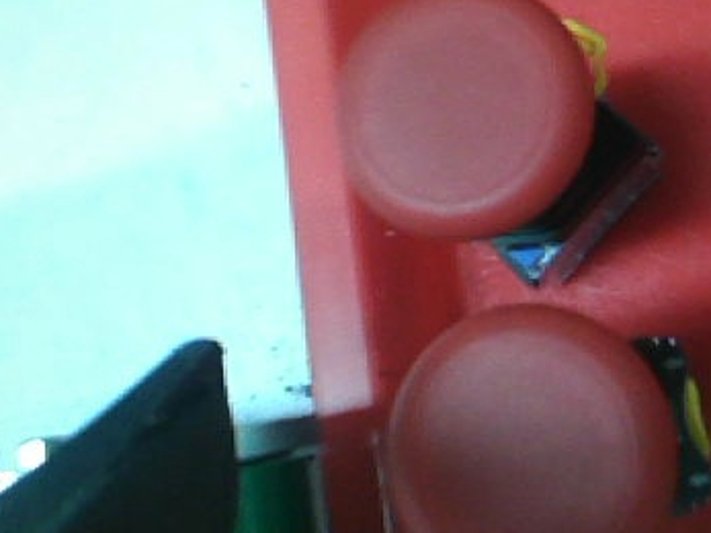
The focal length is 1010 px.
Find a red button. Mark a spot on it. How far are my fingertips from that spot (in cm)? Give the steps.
Where the fingertips would meet: at (531, 409), depth ≈ 11.7 cm
Red button: at (464, 85), depth ≈ 14.3 cm
Ahead = object depth − fingertip depth = 14.3 − 11.7 = 2.6 cm
Right of the fingertips ≈ -0.9 cm
Down from the fingertips ≈ -3.9 cm
Total distance = √(ahead² + right² + down²) = √(2.6² + (-0.9)² + (-3.9)²) = 4.8 cm
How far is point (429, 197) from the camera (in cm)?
14.2
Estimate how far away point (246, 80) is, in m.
0.243
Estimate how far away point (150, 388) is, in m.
0.100
